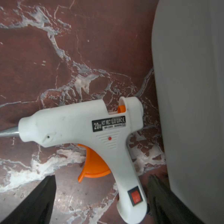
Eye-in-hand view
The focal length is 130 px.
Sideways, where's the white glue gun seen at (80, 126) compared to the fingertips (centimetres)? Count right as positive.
-2
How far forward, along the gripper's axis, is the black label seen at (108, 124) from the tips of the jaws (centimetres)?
3
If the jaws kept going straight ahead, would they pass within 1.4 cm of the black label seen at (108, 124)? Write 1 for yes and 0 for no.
0
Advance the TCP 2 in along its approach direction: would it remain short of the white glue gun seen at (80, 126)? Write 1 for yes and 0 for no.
0
